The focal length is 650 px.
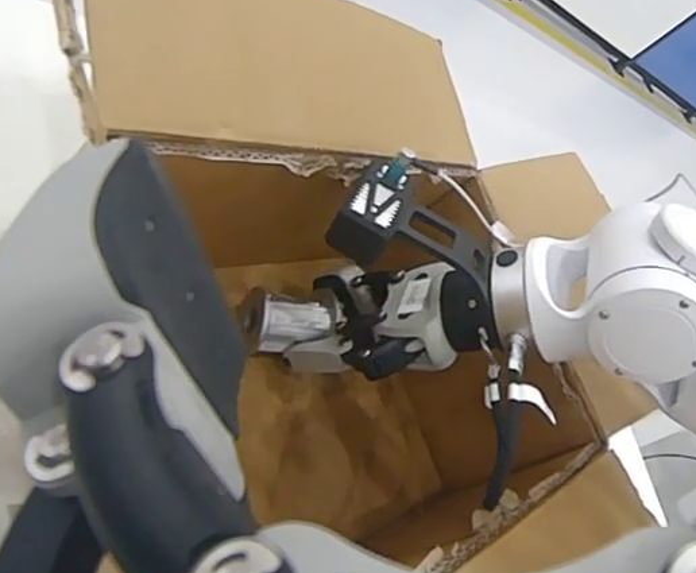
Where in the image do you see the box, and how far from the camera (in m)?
[248, 81], 0.372 m

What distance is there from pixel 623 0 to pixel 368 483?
11.897 feet

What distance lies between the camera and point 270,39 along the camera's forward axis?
1.304 ft

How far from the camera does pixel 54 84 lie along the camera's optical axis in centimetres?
49.0

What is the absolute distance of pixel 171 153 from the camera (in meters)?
0.330

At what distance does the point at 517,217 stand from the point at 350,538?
0.264 m

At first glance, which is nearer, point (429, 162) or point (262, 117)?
point (262, 117)

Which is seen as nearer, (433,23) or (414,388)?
(414,388)

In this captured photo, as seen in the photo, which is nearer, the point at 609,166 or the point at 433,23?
the point at 433,23

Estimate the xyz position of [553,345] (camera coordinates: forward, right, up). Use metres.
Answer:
(0.383, 0.122, -0.037)

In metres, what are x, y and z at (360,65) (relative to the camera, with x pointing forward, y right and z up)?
(0.449, 0.007, 0.157)

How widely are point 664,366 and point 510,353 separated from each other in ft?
0.298

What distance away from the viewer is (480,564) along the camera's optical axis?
331mm

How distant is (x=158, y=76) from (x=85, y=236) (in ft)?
0.851

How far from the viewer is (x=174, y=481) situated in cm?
8.1

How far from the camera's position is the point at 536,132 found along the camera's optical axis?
2567mm

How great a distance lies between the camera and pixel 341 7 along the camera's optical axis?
1.483 feet

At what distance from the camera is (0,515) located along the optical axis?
14.76 inches
